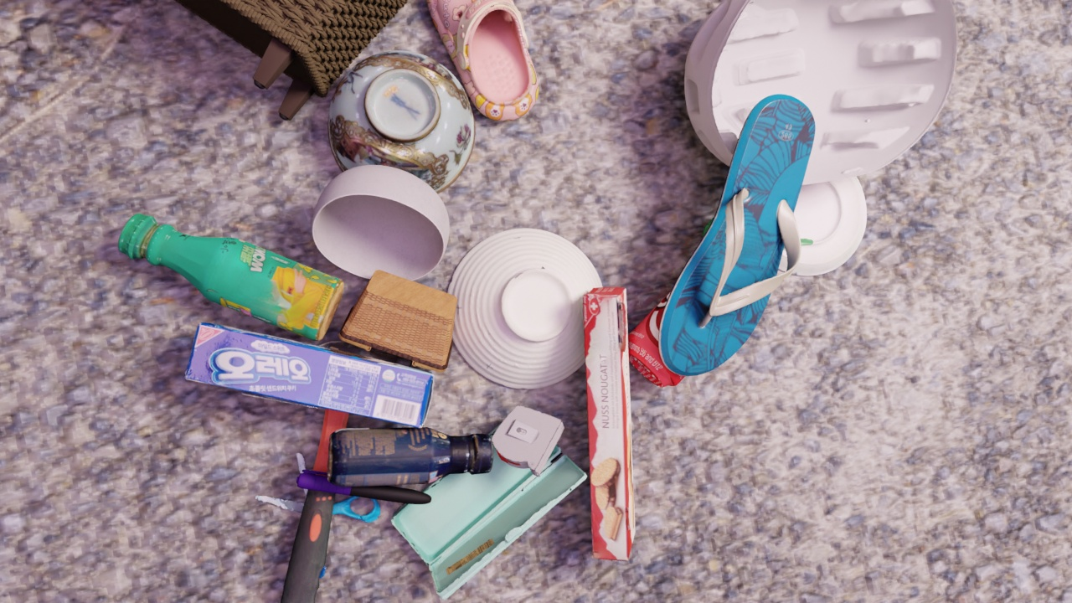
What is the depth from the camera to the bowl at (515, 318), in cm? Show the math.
Edge pixels: (524, 228), (524, 389)
True size across the line of sight ~ 17.0 cm
Size in the image = 389 - 228 = 161 px
Focal length ~ 770 px
Distance = focal length * true size / size in the image = 770 * 17.0 / 161 = 81.3 cm
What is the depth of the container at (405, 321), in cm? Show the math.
Edge pixels: (351, 309), (452, 342)
True size across the line of sight ~ 10.8 cm
Size in the image = sqrt((452 - 351)**2 + (342 - 309)**2) = 106 px
Distance = focal length * true size / size in the image = 770 * 10.8 / 106 = 78.5 cm
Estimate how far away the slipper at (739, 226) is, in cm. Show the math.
Edge pixels: (800, 100), (679, 375)
True size across the line of sight ~ 29.6 cm
Size in the image = sqrt((800 - 679)**2 + (375 - 100)**2) = 300 px
Distance = focal length * true size / size in the image = 770 * 29.6 / 300 = 76.0 cm
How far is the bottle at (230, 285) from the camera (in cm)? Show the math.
Edge pixels: (121, 231), (334, 312)
True size across the line of sight ~ 22.7 cm
Size in the image = sqrt((334 - 121)**2 + (312 - 231)**2) = 228 px
Distance = focal length * true size / size in the image = 770 * 22.7 / 228 = 76.7 cm
